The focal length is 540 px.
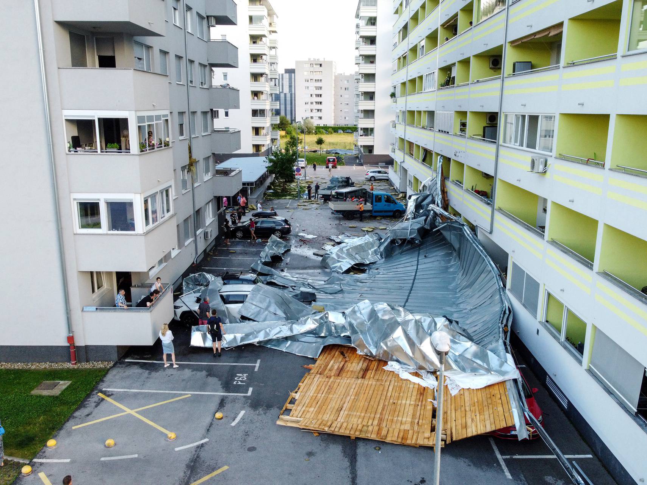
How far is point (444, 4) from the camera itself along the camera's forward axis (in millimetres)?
32092

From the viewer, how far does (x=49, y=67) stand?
15.3 metres

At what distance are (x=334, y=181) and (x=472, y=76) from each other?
29352 millimetres

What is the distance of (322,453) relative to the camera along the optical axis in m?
12.8

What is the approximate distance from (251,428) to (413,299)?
8.87 meters

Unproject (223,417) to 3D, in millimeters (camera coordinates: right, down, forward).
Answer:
(-2669, 4698, 14395)

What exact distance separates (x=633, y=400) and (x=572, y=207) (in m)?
5.12

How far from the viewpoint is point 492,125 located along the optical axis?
24783 mm

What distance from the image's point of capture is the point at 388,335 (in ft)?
52.5

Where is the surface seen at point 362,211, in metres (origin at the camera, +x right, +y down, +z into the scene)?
(2.95, -2.30, 40.39)

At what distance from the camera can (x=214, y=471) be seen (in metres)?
12.2

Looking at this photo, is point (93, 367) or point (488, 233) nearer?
point (93, 367)

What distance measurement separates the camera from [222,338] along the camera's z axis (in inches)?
724

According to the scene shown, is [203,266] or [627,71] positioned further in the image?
[203,266]

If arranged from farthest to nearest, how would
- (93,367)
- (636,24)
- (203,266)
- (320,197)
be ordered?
(320,197)
(203,266)
(93,367)
(636,24)

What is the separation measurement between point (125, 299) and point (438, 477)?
12.3 meters

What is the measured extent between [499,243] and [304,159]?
54.5 meters

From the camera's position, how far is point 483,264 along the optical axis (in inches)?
772

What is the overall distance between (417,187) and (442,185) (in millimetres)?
13275

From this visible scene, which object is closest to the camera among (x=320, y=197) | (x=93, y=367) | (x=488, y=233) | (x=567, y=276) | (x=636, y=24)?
(x=636, y=24)

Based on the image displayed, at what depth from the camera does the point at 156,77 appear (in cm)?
1765

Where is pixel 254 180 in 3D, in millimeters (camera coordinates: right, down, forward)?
(-5435, -4831, 42106)

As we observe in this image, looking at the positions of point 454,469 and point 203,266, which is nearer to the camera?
point 454,469
